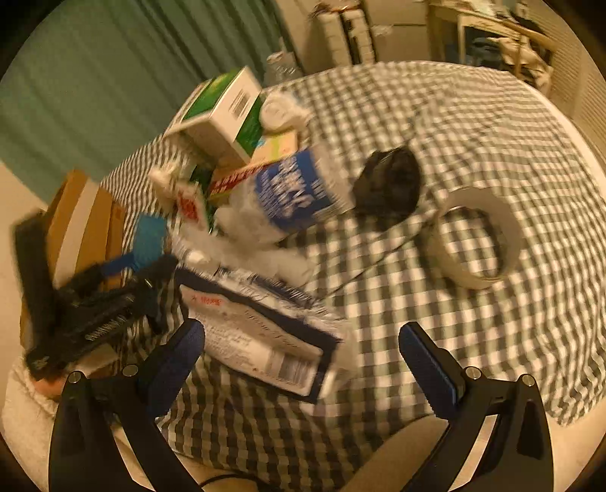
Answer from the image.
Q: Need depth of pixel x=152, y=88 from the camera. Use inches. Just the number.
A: 39.8
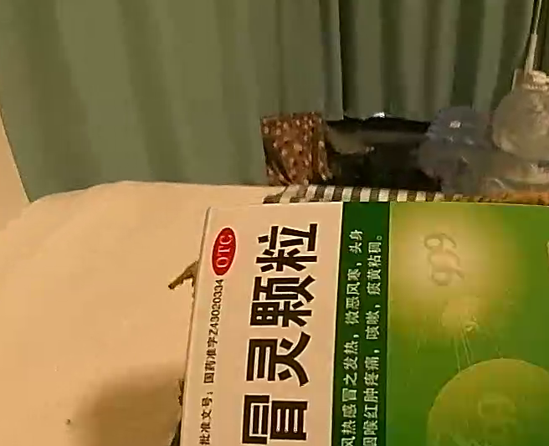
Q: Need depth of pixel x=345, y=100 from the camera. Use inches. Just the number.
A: 80.8
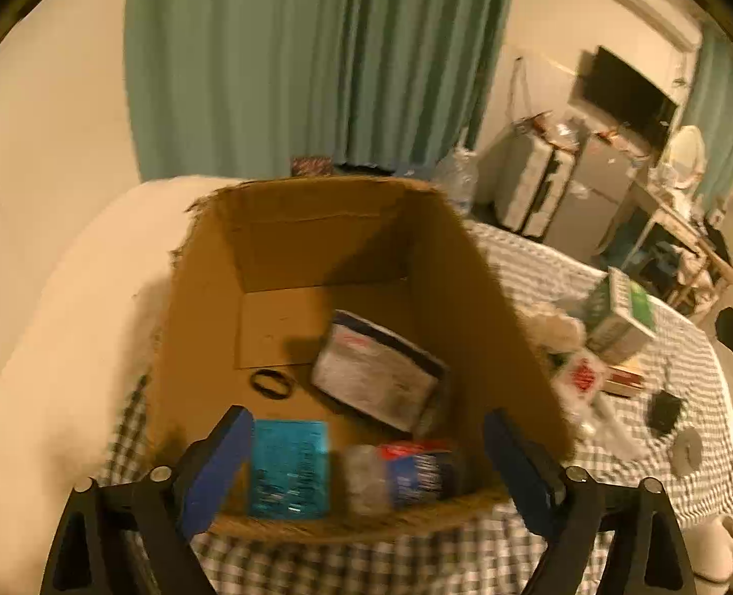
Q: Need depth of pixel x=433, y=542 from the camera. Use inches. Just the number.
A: 7.5
